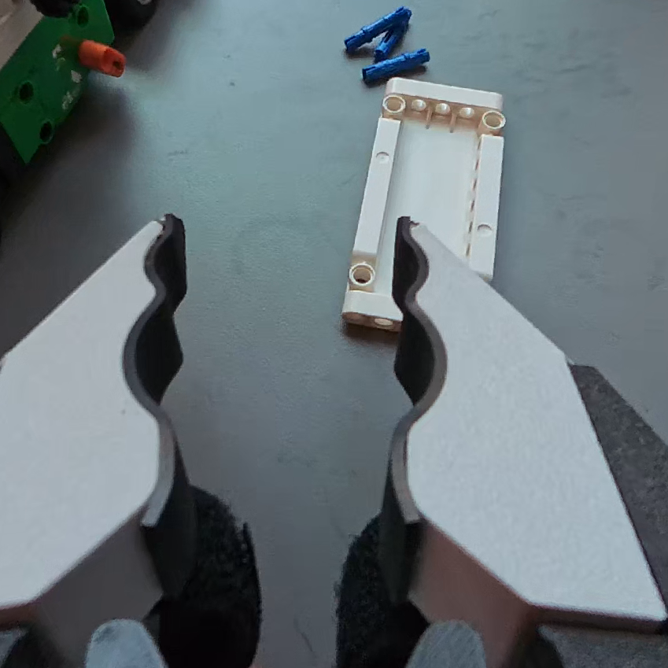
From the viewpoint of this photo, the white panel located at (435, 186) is 7.8 inches away.
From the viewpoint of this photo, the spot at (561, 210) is 7.9 inches away.
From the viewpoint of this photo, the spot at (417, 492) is 3.0 inches away.
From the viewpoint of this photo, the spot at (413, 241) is 4.9 inches away.
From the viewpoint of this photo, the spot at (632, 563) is 2.8 inches away.
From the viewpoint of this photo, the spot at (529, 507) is 3.0 inches away.
